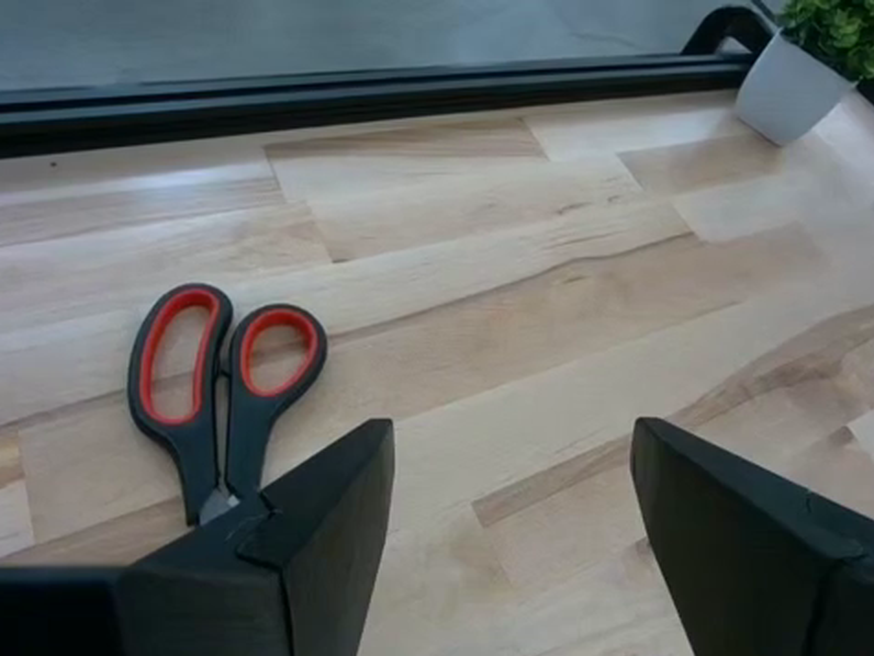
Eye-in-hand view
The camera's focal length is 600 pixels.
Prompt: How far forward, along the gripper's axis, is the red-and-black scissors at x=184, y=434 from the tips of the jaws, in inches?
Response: 3.9 in

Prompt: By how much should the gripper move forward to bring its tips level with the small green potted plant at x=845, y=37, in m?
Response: 0.347 m

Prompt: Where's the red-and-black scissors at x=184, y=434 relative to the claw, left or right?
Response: left

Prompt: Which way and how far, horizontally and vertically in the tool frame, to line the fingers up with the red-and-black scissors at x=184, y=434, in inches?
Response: 4.5 in to the left and 2.2 in down

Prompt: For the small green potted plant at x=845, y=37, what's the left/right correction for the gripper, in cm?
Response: 24.7 cm to the right

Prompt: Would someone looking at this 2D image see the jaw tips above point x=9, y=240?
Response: no

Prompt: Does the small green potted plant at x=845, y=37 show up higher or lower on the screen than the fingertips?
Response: higher

